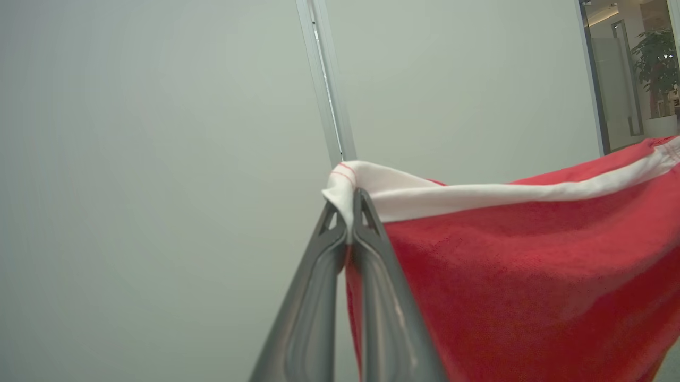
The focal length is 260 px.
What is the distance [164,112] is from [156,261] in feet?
1.108

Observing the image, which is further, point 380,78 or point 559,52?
point 559,52

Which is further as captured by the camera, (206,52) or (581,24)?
(581,24)

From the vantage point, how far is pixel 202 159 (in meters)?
0.598

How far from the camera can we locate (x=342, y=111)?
68.0 cm

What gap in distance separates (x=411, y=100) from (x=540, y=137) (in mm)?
429

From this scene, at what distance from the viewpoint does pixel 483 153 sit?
0.757m

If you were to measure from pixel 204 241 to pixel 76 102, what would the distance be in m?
0.407

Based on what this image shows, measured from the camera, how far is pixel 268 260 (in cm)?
63.2

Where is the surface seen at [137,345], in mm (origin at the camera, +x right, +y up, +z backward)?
(-449, -363, -553)

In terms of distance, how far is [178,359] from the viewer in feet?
1.881

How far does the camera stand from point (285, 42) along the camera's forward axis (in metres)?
0.645

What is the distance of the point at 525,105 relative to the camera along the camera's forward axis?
76.5 cm

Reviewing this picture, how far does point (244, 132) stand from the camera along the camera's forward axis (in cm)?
62.2

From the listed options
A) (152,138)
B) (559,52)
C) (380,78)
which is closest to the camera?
(152,138)

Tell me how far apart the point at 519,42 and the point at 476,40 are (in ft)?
0.483

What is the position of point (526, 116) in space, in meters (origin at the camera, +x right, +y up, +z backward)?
(0.566, 0.201, -0.767)
